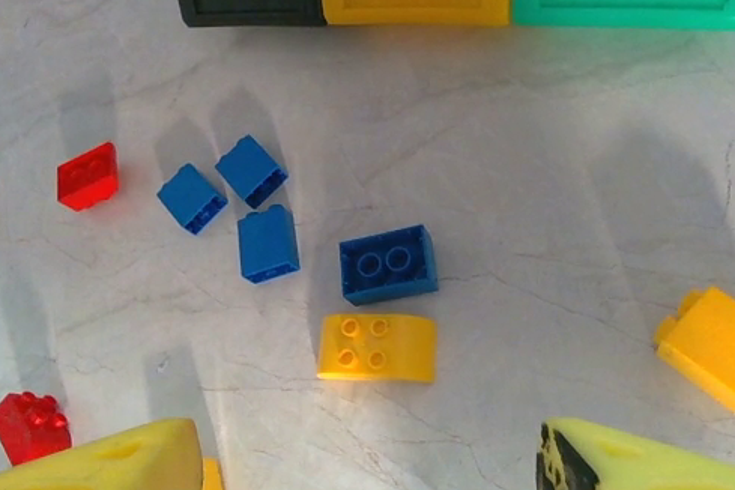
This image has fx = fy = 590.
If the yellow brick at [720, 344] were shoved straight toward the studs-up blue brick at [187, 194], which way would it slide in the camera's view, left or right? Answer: Left.
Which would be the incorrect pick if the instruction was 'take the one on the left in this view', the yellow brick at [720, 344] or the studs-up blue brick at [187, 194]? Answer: The yellow brick.
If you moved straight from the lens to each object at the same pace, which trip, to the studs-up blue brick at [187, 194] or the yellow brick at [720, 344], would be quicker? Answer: The yellow brick.
